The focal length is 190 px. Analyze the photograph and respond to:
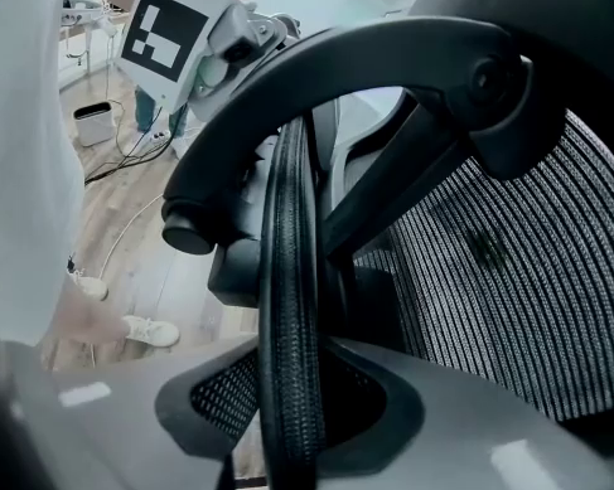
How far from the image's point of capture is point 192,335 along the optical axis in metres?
0.788

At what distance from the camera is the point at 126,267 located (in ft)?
2.420

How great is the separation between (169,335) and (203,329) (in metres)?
0.169

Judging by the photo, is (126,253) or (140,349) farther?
(126,253)

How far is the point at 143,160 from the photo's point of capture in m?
1.014

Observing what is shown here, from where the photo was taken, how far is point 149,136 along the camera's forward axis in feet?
3.616

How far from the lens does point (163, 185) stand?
40.70 inches

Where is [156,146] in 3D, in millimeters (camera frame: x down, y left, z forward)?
(-751, 1127, 1110)

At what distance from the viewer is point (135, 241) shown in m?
0.813

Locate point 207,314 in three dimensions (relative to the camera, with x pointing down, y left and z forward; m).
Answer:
(0.358, 0.508, 0.873)

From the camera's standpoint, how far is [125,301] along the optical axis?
0.675m

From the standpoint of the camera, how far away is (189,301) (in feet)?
2.801

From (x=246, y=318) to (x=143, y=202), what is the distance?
3.081ft

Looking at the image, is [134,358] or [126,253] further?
[126,253]

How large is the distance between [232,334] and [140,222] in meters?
0.822

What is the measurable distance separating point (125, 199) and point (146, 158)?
1.308ft
